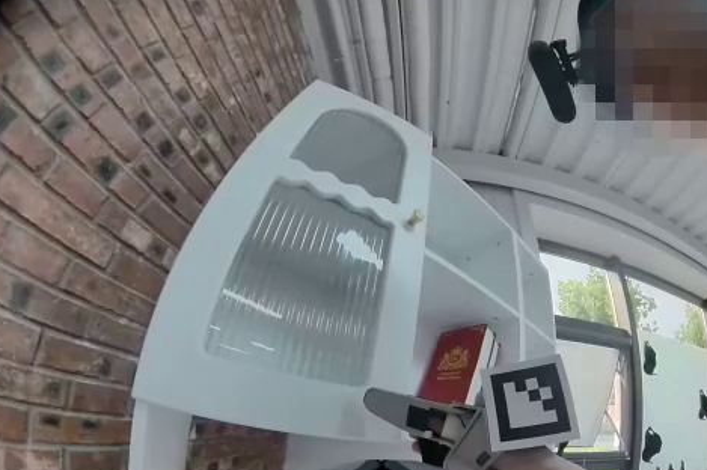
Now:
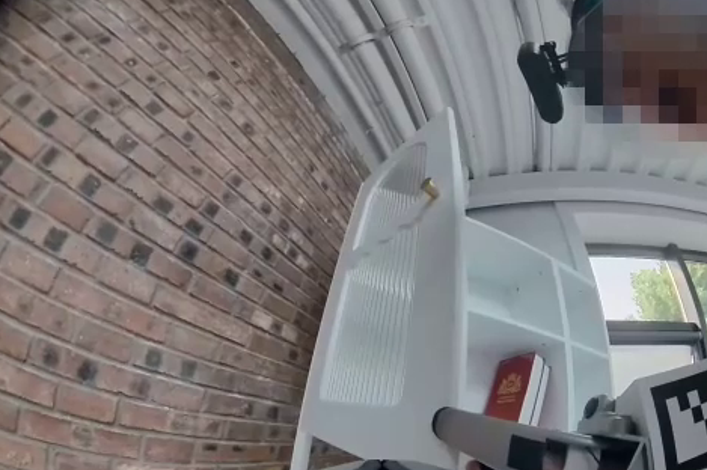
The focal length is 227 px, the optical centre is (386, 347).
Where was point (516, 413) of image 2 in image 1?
[463, 392]
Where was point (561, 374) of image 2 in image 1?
[512, 352]
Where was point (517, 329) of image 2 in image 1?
[478, 293]
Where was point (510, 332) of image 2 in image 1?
[466, 297]
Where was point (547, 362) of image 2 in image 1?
[498, 338]
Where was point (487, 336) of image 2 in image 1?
[437, 300]
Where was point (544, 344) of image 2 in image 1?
[497, 318]
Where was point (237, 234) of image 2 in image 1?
[133, 115]
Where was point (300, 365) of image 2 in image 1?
hidden
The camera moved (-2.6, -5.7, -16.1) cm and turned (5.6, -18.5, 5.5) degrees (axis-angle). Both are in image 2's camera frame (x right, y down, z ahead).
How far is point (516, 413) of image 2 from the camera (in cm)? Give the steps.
In image 1: (463, 392)
Lens distortion: too large to triangulate
Depth by eye ≈ 57.3 cm
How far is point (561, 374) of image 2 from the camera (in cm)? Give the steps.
In image 1: (512, 352)
Lens distortion: too large to triangulate
Depth by eye ≈ 58.6 cm
